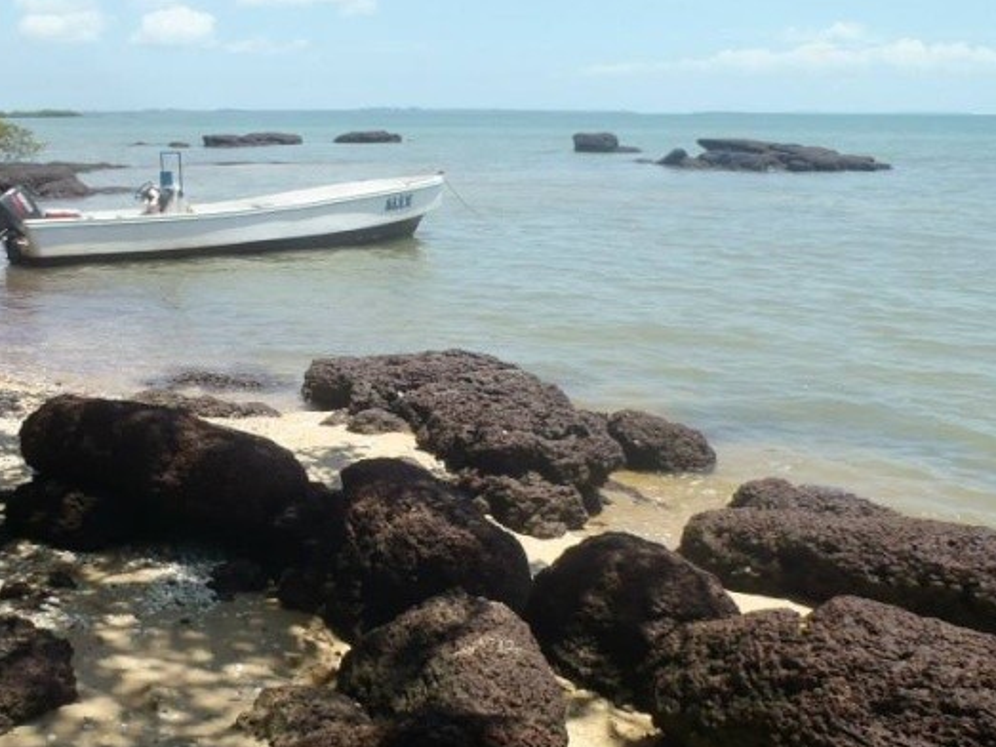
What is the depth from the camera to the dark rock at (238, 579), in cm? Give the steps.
Edge pixels: (207, 584), (270, 578)
Physical span across the view ~ 31.0 cm
Apparent span = sqrt((270 - 207)**2 + (584 - 578)**2) = 63 px
Focal length ~ 1180 px
Distance from the camera = focal length * physical span / apparent span = 1180 * 31.0 / 63 = 580.6 cm
